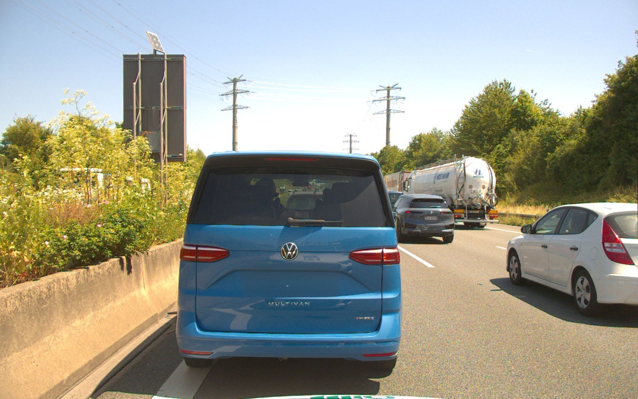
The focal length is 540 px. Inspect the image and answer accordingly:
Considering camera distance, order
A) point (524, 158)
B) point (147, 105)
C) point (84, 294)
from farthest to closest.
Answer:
point (524, 158) → point (147, 105) → point (84, 294)

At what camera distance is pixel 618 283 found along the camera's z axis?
6.64 metres

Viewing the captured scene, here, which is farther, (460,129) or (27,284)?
(460,129)

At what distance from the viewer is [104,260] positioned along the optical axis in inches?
223

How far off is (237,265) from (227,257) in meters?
0.10

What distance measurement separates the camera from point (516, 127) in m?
64.3

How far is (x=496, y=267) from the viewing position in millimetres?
12239

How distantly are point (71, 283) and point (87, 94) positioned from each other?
2.27 meters

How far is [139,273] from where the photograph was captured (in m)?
6.52

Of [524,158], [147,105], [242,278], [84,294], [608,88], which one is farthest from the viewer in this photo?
[524,158]

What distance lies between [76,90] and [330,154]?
3.38 meters

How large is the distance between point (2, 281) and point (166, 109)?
698 cm

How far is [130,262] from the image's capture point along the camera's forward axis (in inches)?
246

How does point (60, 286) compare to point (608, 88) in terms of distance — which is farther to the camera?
point (608, 88)

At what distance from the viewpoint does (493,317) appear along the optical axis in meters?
7.01

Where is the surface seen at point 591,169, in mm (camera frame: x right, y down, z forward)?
(19682, -1870, 39458)

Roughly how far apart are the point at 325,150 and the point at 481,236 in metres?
19.3

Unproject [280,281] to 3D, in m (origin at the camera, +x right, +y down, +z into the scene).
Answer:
(-0.33, 0.60, 4.01)

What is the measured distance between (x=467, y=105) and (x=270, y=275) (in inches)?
2904

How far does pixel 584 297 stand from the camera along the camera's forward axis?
7410 mm

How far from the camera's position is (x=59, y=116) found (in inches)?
233

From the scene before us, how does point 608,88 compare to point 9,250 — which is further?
point 608,88

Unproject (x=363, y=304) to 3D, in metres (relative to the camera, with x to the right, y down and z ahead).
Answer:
(0.30, 0.79, 4.10)
